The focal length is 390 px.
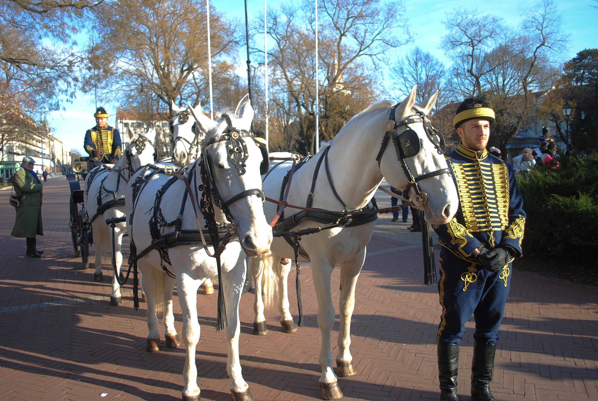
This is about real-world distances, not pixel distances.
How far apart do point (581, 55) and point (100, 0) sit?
35434mm

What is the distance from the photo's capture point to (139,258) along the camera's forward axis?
148 inches

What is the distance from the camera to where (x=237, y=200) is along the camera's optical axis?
8.14 ft

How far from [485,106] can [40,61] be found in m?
14.1

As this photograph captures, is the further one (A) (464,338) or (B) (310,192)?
(A) (464,338)

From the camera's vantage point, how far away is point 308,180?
3488 millimetres

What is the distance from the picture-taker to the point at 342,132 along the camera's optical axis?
3.30 meters

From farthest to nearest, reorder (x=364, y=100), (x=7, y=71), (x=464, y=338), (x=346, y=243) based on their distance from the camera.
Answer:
(x=364, y=100) → (x=7, y=71) → (x=464, y=338) → (x=346, y=243)

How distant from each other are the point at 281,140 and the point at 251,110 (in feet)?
111

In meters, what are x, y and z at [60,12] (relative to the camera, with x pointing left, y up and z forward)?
(6.93, 5.48, 11.45)

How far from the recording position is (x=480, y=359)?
2.96 meters

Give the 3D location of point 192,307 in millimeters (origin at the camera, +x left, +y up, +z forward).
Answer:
(817, -822, 3020)

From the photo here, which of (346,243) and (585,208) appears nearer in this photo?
(346,243)

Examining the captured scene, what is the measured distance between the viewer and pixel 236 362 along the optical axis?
3.16m

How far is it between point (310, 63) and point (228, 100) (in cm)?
637

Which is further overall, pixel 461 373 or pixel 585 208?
pixel 585 208

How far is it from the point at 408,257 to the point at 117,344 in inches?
224

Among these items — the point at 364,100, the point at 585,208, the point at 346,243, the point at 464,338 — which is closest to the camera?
the point at 346,243

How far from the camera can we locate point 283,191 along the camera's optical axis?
149 inches

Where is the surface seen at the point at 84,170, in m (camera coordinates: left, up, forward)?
(4.25, 0.59, 7.80)

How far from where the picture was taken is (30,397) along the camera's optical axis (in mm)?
3311

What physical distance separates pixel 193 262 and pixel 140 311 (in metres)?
3.13

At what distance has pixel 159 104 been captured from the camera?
88.1 feet
